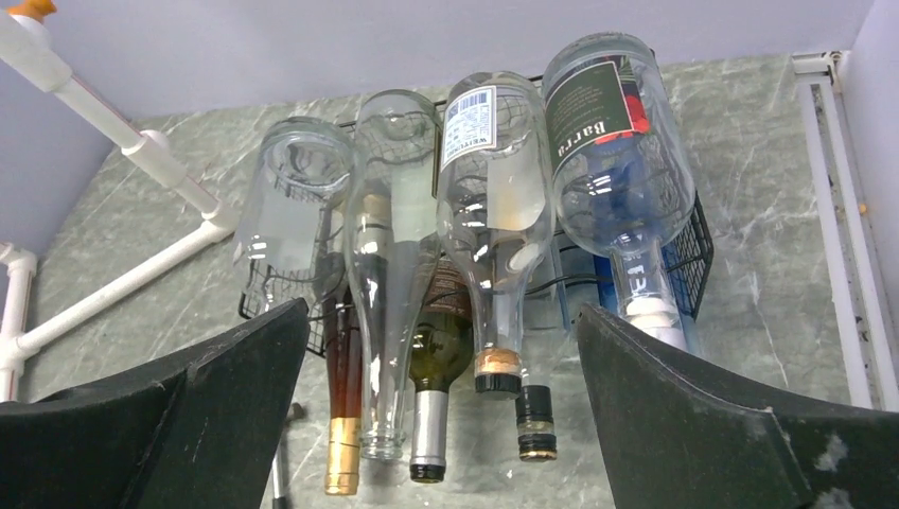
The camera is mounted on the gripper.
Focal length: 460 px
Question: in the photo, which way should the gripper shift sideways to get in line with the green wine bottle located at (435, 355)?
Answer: Left

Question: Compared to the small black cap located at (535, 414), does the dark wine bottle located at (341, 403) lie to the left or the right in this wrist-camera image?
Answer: Left

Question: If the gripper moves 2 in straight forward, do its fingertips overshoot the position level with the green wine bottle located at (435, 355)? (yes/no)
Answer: No

